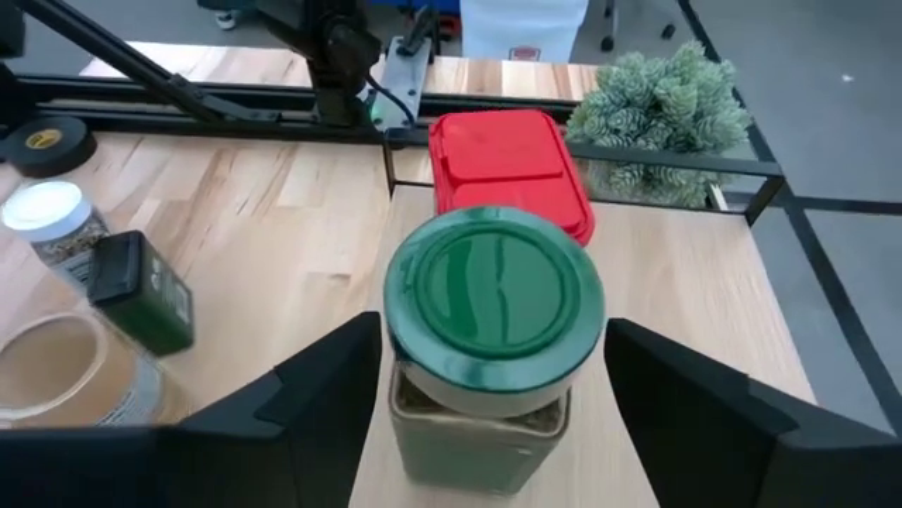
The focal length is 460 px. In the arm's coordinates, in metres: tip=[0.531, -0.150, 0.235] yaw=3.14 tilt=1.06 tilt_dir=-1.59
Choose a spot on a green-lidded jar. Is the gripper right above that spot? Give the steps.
Green-lidded jar: pixel (496, 298)
Where the gripper would land: (496, 334)
Gap right in the image ≈ -0.002 m
Gap up in the image ≈ -0.004 m
Image right, in the arm's axes = (cos(yaw), sin(yaw)) = (cos(3.14), sin(3.14)) = (-1.000, 0.002)
Image up, in the arm's axes = (-sin(yaw), cos(yaw)) = (-0.002, -1.000)
Move = gap right × image right + gap up × image up = -0.002 × (-1.000, 0.002) + (-0.004) × (-0.002, -1.000) = (0.002, 0.004) m
Target = tip + move = (0.531, -0.150) + (0.002, 0.004) = (0.533, -0.146) m
Distance to move = √(0.002² + 0.004²) = 0.004 m
Lined up (within 0.02 m)? 0.004 < 0.02, so yes
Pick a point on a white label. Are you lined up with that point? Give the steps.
White label: pixel (133, 411)
Where the gripper would land: (496, 334)
Gap right in the image ≈ -0.189 m
Gap up in the image ≈ 0.043 m, after correcting for the viewing angle (in raw pixels, the point is below the landing spot)
Image right, in the arm's axes = (cos(yaw), sin(yaw)) = (cos(3.14), sin(3.14)) = (-1.000, 0.002)
Image up, in the arm's axes = (-sin(yaw), cos(yaw)) = (-0.002, -1.000)
Move = gap right × image right + gap up × image up = -0.189 × (-1.000, 0.002) + 0.043 × (-0.002, -1.000) = (0.189, -0.043) m
Target = tip + move = (0.531, -0.150) + (0.189, -0.043) = (0.720, -0.193) m
Distance to move = √(0.189² + (-0.043)²) = 0.194 m
Lined up (within 0.02 m)? 0.194 ≥ 0.02, so no
